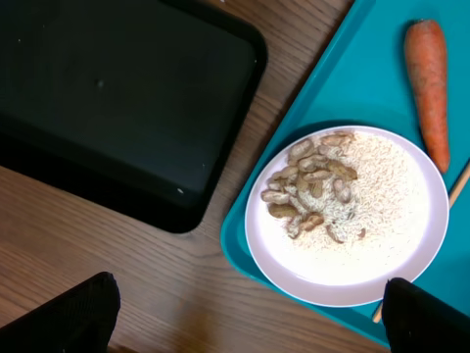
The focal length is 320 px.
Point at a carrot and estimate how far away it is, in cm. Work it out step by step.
Position in the image: (423, 45)
Opposite edges: (424, 21), (429, 156)
Size in pixels = √((429 - 424)² + (156 - 21)²) = 135 px
Real size ≈ 11.1 cm
Depth = focal length × real size / size in pixels = 320 × 11.1 / 135 = 26.3 cm
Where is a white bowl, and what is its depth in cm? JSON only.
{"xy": [339, 295], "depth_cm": 32.8}
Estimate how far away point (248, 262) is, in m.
0.330
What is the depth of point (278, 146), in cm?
28.9
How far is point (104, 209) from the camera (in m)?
0.327
